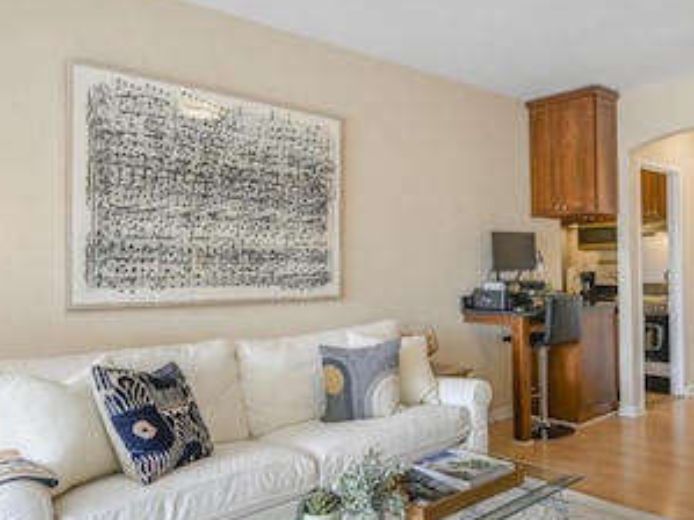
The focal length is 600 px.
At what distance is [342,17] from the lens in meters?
3.32

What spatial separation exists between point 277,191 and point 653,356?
3934mm

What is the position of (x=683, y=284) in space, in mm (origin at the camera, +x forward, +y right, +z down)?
(5015, 3107, 226)

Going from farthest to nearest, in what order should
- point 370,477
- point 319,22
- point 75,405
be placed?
point 319,22 → point 75,405 → point 370,477

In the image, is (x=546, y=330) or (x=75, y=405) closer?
(x=75, y=405)

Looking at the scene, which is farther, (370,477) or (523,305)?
(523,305)

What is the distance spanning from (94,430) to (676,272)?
468 centimetres

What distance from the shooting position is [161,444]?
2347 millimetres

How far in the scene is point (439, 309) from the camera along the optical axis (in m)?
4.18

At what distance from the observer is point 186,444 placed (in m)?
2.42

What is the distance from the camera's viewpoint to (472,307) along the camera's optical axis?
168 inches

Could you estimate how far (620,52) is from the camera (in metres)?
3.57

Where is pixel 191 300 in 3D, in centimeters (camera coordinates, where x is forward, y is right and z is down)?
(323, -72, 20)

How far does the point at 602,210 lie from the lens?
4343 millimetres

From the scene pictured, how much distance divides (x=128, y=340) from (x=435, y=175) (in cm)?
217

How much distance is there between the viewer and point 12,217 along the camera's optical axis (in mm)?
2875

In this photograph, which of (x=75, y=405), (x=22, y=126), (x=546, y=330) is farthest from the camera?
(x=546, y=330)

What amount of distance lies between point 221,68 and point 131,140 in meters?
0.63

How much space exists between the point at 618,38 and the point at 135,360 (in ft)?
10.1

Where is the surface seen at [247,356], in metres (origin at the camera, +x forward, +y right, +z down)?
(3.04, -0.43, 0.46)

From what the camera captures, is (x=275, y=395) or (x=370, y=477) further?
(x=275, y=395)

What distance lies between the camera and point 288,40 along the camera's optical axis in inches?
141

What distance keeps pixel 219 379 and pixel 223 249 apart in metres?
0.74
